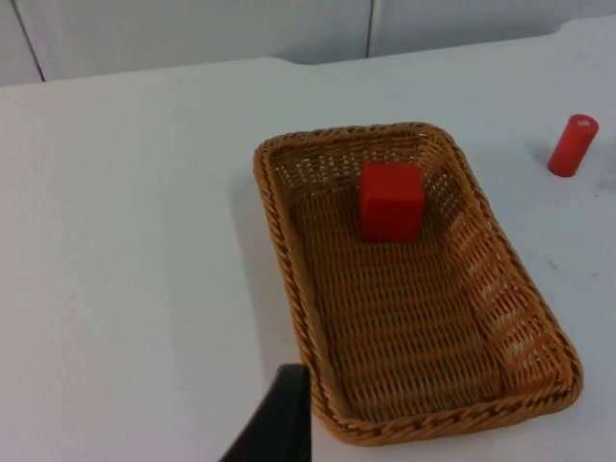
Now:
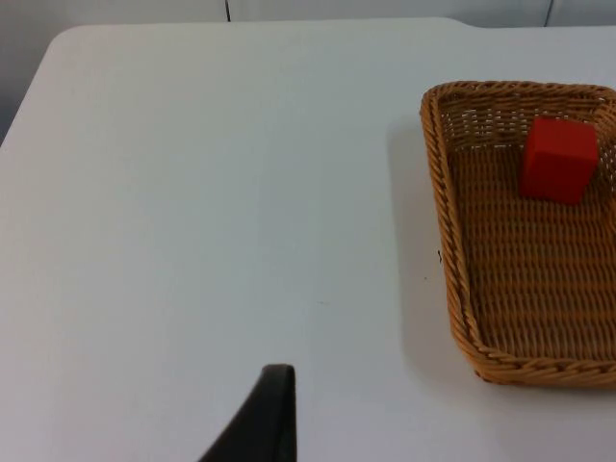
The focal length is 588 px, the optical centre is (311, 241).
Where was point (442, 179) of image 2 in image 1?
[283, 241]
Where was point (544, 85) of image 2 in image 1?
[367, 128]
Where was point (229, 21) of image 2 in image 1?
[42, 81]
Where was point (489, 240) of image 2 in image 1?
[339, 290]
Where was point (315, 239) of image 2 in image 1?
[164, 318]
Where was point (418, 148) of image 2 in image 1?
[260, 201]
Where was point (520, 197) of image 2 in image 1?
[363, 241]
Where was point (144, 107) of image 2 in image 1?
out of view
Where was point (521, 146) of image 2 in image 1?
[357, 188]
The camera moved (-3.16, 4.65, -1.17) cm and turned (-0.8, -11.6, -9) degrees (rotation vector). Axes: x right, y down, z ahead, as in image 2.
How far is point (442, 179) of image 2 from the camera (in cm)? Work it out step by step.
Same point in image 1: (283, 241)
Lens distortion: small
Without the rotation = (283, 241) rotated by (0.8, 11.6, 9) degrees = (403, 238)
Parallax in y = 238 - 179 = 59 px
Pixels from centre = 238 - 241 = -3 px
Depth = (focal length * move down - pixels from centre * move ahead) / parallax = (588 * 4.65 - (-3) * (-1.17)) / 59 = (2734.2 - 3.51) / 59 = 2730.69 / 59 = 46.3 cm
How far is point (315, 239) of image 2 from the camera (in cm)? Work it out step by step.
Same point in image 1: (164, 318)
Lens distortion: small
Without the rotation = (164, 318) rotated by (0.8, 11.6, 9) degrees = (276, 293)
Parallax in y = 293 - 239 = 54 px
Pixels from centre = 293 - 241 = 52 px
Depth = (focal length * move down - pixels from centre * move ahead) / parallax = (588 * 4.65 - 52 * (-1.17)) / 54 = (2734.2 - (-60.84)) / 54 = 2795.04 / 54 = 51.8 cm
